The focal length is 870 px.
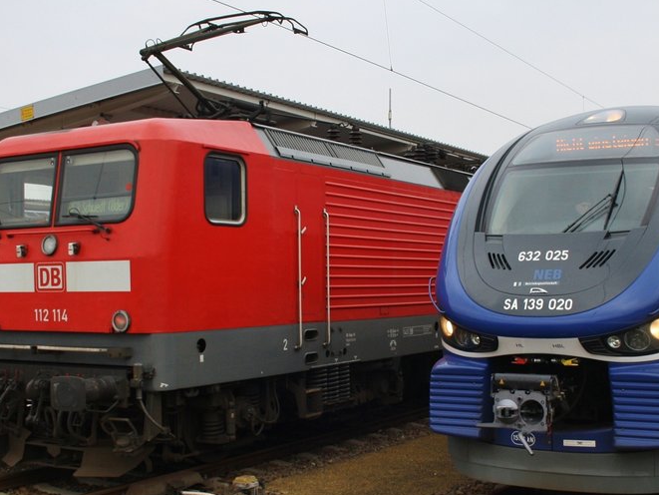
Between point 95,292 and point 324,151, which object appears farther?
point 324,151

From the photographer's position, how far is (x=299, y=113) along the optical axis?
14050 millimetres

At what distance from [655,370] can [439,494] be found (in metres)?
2.43

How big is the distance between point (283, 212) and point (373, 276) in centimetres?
196

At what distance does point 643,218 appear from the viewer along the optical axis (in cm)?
611

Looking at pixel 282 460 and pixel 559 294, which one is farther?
pixel 282 460

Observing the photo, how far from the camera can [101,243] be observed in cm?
741

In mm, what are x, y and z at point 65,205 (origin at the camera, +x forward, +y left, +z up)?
(7794, 2356, 374)

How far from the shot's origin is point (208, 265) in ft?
24.8

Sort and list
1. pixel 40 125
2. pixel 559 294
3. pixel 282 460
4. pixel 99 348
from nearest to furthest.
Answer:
1. pixel 559 294
2. pixel 99 348
3. pixel 282 460
4. pixel 40 125

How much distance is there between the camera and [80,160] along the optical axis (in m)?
7.81

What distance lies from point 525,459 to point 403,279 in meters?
4.93

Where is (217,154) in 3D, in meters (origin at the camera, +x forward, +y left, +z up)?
(7.74, 0.99, 0.82)

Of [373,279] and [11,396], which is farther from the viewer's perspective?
[373,279]

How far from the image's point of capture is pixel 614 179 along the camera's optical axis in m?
6.47

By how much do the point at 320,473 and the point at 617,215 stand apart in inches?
152

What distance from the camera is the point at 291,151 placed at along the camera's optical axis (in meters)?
8.81

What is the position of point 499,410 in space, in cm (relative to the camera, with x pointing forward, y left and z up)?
(592, -118, -113)

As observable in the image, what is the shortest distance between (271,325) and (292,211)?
3.86 feet

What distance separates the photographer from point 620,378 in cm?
564

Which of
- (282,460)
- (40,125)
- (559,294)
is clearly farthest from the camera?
(40,125)

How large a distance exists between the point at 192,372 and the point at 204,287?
2.42ft

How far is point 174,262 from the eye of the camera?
7200mm
